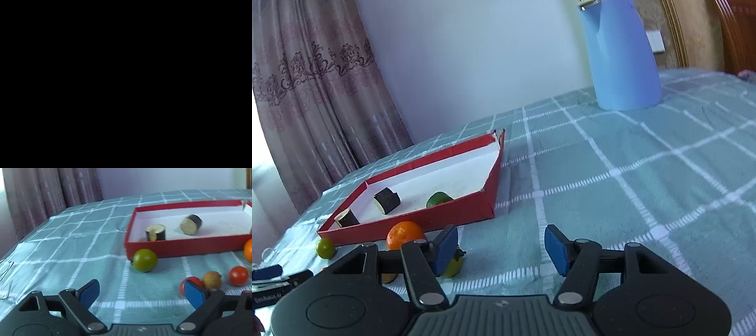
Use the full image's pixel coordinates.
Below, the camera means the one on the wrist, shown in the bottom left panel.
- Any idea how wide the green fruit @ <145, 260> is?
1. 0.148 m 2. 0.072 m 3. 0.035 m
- 3
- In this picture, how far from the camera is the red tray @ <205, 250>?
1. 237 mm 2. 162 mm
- 1
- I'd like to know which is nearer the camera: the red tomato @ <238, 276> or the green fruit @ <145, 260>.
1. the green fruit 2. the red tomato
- 2
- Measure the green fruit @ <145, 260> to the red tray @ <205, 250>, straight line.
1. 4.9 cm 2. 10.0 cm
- 2
